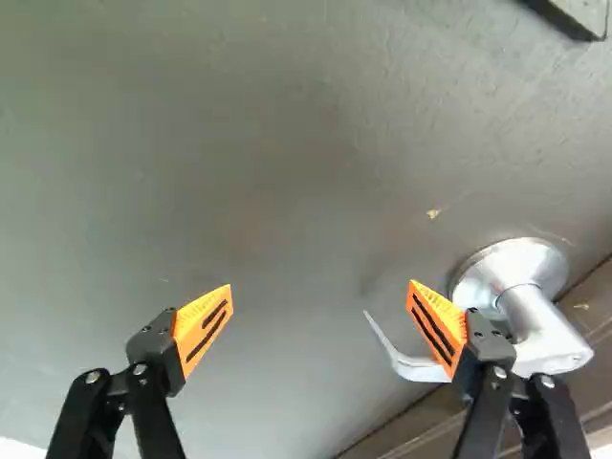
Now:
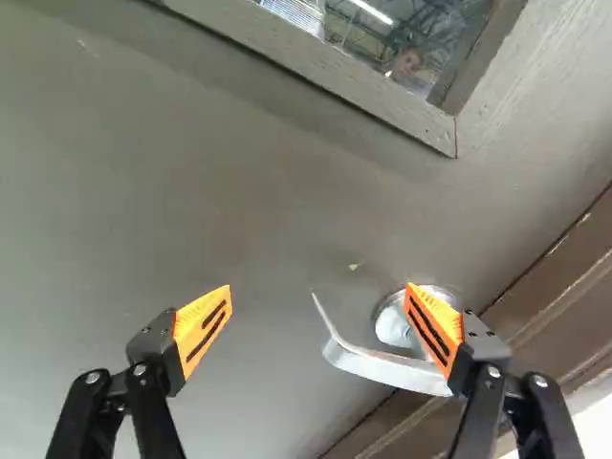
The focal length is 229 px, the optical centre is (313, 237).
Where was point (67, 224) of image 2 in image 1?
[91, 168]
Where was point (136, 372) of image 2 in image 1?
on the gripper
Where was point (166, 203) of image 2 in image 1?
[203, 131]
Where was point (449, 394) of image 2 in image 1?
[569, 371]
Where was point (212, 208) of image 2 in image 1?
[259, 136]
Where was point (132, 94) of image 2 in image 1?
out of view
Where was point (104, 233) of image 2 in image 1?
[133, 178]
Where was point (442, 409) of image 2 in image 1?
hidden
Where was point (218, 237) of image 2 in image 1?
[265, 177]
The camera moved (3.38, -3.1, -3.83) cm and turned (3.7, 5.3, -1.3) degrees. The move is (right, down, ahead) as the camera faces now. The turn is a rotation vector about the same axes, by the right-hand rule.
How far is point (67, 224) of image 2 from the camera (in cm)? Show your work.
Match in image 1: (91, 168)
Lens distortion: small
Corrected for the turn = (91, 168) rotated by (-3.7, -5.3, 1.3) degrees = (52, 172)
Disparity in y = 172 − 224 = -52 px
Pixels from centre = 172 − 237 = -65 px
Depth = (focal length × move down − pixels from centre × move ahead) ÷ disparity = (229 × (-3.1) − (-65) × (-3.83)) ÷ (-52) = (-709.9 − 248.95) ÷ (-52) = -958.85 ÷ (-52) = 18.4 cm
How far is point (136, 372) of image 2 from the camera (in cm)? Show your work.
Match in image 1: it moves with the camera, so can't triangulate
Depth by eye ≈ 10.0 cm
